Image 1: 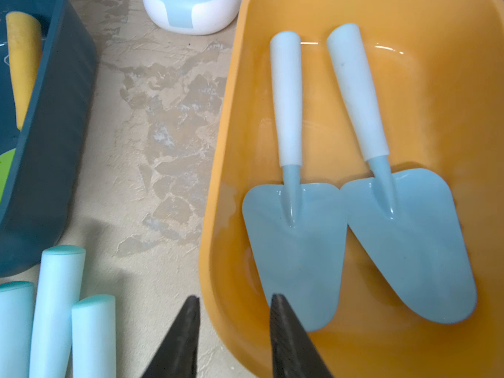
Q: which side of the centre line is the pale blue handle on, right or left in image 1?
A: Right.
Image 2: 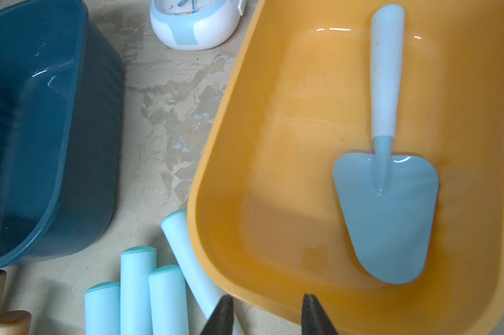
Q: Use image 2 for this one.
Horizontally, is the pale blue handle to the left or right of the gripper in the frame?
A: Right.
